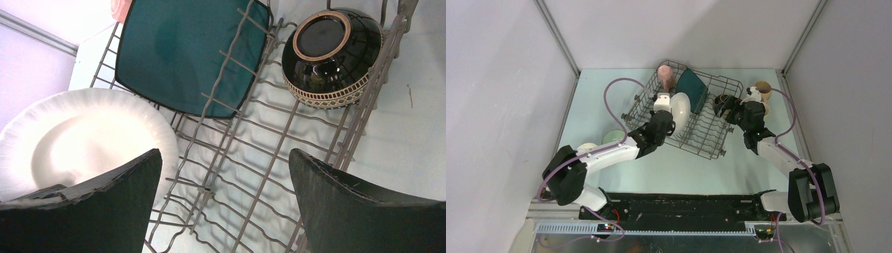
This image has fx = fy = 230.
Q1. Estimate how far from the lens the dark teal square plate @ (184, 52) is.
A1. Somewhere near 30.2 centimetres.

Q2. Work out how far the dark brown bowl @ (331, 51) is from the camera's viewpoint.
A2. The camera is 20.8 centimetres from the dark brown bowl @ (331, 51).

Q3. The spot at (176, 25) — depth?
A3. I'd estimate 29.7 centimetres.

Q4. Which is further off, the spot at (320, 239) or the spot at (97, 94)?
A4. The spot at (97, 94) is farther.

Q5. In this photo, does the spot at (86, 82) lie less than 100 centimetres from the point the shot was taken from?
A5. Yes.

